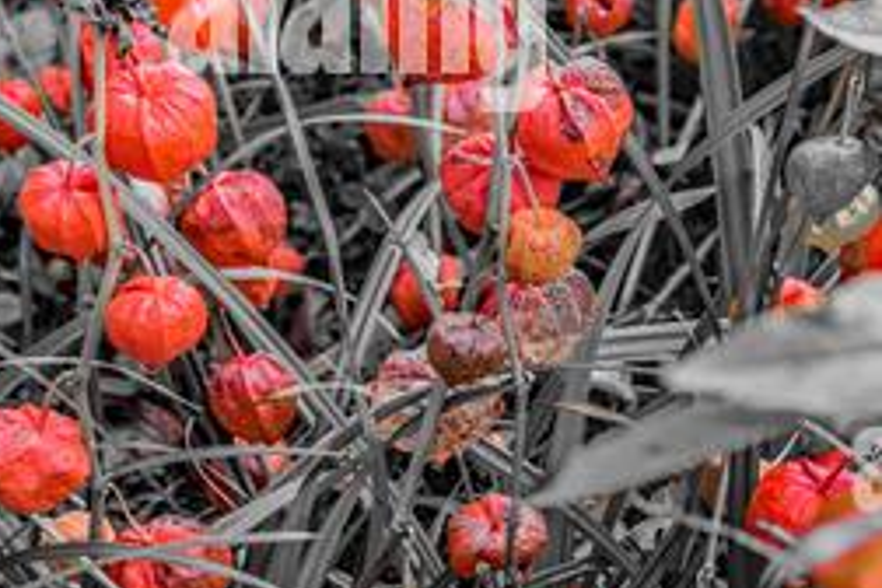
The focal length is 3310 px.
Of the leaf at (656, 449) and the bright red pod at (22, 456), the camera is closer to the leaf.
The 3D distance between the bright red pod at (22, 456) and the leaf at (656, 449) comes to 0.357 m.
